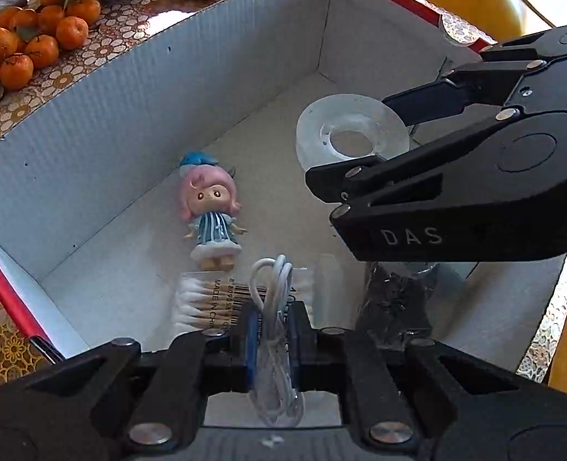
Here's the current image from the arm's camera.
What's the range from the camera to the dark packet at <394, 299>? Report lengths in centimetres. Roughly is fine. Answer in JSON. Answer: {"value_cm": 21}
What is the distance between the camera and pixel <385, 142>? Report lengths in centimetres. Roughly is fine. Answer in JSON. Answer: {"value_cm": 21}
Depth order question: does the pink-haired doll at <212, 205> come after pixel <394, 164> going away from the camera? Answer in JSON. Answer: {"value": true}
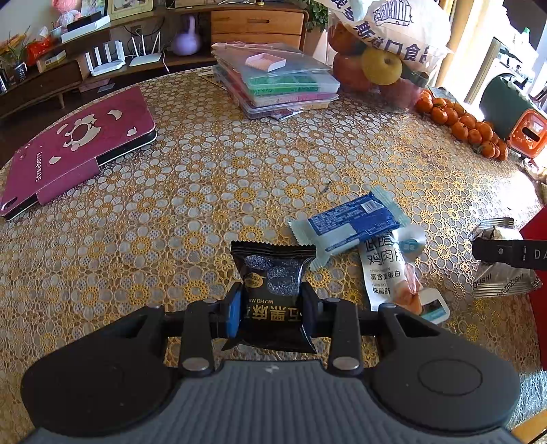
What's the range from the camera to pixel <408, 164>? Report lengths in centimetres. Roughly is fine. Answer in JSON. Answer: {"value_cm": 30}
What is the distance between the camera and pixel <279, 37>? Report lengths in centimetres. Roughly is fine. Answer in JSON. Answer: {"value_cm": 113}
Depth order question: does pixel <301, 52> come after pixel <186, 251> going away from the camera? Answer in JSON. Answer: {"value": true}
